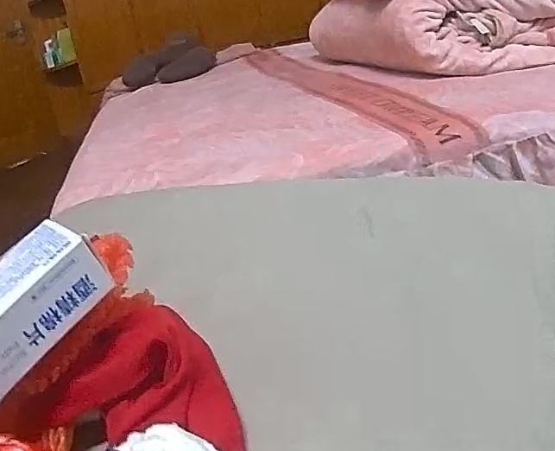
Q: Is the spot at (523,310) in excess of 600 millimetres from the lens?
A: no
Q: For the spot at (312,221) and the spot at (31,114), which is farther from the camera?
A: the spot at (31,114)
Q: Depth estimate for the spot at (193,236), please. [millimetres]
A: 464 millimetres
